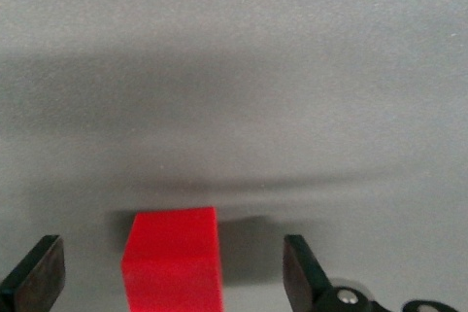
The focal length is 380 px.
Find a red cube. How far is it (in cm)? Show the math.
Location: (172, 260)
Endpoints: (123, 277), (221, 269)
Size in pixels = √((221 - 123)² + (277 - 269)²) = 98 px
True size ≈ 3.5 cm
Distance = focal length · true size / size in pixels = 380 · 3.5 / 98 = 13.6 cm
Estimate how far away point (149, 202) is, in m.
0.165
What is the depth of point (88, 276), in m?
0.176
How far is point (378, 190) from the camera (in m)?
0.162
